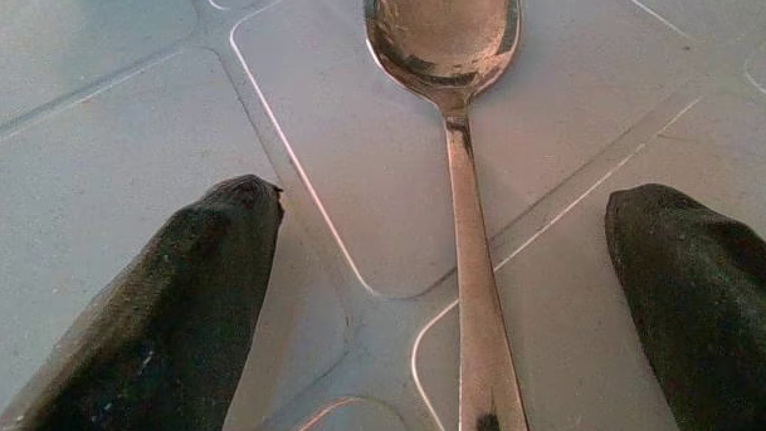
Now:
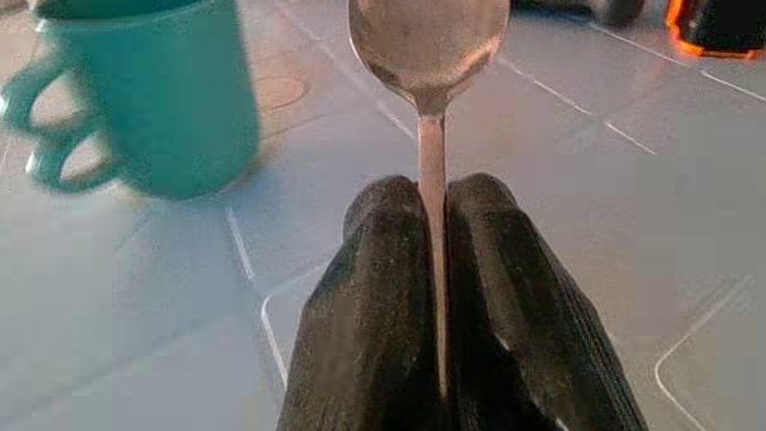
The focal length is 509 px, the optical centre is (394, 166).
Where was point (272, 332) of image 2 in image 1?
[246, 57]
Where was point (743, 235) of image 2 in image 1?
out of view
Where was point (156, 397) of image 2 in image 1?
[111, 130]
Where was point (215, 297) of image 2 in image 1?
[171, 28]
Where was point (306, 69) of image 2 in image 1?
out of view
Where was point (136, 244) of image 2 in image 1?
out of view
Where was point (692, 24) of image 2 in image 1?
out of view
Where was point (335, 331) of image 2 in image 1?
on the gripper
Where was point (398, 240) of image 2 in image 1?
on the gripper
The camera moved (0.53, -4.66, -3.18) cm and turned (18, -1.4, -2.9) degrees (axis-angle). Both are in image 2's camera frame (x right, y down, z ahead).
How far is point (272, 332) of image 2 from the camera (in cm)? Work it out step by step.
Match in image 1: (246, 57)
Lens distortion: small
With the camera's turn undone = (246, 57) rotated by (-18, 1.4, 2.9) degrees = (264, 212)
Disparity in y = 212 - 332 = -120 px
Pixels from centre = 212 - 166 = 46 px
Depth = (focal length · move down - pixels from centre · move ahead) / disparity = (509 · (-4.66) - 46 · (-3.18)) / (-120) = (-2371.94 - (-146.28)) / (-120) = -2225.66 / (-120) = 18.5 cm
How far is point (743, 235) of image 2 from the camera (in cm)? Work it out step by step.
Match in image 1: out of view, so can't triangulate
Depth by eye ≈ 21.7 cm
